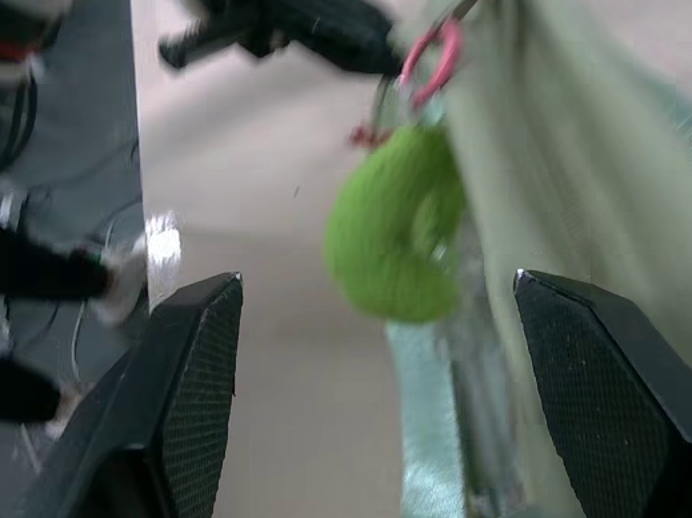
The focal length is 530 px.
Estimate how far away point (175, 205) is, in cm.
36.9
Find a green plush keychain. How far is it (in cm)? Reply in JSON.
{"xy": [398, 209], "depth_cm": 13.5}
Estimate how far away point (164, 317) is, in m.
0.076
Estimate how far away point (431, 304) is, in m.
0.137
